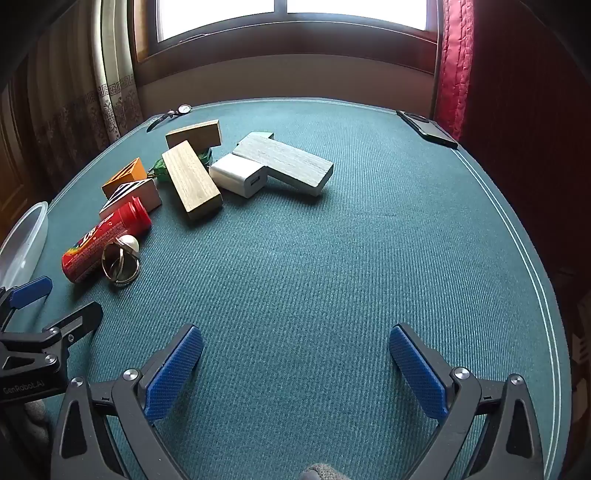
Operator: Estimate how far from the lens the pale grey block at (284, 163) is.
Robot: Roughly 18.0 centimeters
Operator: Let me know the depth of the spot at pixel (408, 321).
Robot: Roughly 11.7 centimeters
Operator: camera distance: the spot at pixel (365, 74) less than the spot at pixel (272, 217)? True or false?
Robot: False
Operator: does the spot at pixel (330, 403) sit further than 4 centimeters away from the lens
True or false?
Robot: True
Operator: Is the spot at pixel (228, 195) out past 10 centimeters from the camera? True or false?
Robot: True
Operator: How far away does the spot at pixel (207, 424) sit from the point where this was shot?
Robot: Roughly 8.3 centimeters
Operator: distance from camera to the spot at pixel (405, 209)?
Robot: Roughly 17.8 centimeters
Operator: Can you estimate how far the spot at pixel (408, 321) is from the pale grey block at (284, 163)?
Robot: Roughly 15.2 centimeters
